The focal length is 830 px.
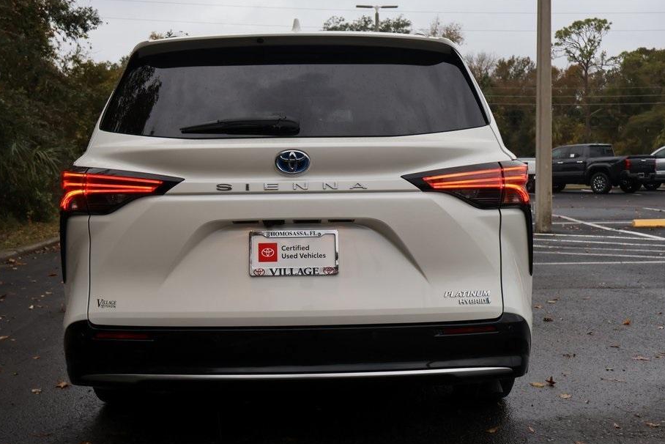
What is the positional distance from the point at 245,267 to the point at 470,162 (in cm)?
99

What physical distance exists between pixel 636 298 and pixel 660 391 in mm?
3323

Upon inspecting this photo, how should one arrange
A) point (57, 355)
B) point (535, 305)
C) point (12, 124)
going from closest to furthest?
point (57, 355), point (535, 305), point (12, 124)

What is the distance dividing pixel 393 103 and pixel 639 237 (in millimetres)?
11802

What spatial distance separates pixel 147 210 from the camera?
128 inches

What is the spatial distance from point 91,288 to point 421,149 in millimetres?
1427

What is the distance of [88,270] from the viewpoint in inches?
131

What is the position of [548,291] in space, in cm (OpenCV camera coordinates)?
(218, 70, 835)

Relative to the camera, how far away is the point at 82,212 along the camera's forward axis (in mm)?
3337

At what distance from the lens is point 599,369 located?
519cm

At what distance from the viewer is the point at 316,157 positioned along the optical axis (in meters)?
3.26

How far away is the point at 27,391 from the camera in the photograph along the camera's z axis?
4.85 m

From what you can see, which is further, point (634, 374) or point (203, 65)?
point (634, 374)

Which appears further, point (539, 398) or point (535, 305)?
point (535, 305)

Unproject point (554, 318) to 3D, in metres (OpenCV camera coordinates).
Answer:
(1.85, 0.80, 6.87)

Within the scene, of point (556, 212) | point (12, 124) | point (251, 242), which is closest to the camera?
point (251, 242)

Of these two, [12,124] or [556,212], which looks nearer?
[12,124]

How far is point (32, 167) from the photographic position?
502 inches

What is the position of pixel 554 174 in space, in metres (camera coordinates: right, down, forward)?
(8.82, -1.87, 32.84)

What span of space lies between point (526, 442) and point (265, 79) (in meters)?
2.02

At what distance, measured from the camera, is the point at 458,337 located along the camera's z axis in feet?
10.7

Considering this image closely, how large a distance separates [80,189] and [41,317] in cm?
431

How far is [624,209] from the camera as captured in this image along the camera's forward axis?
71.1 feet
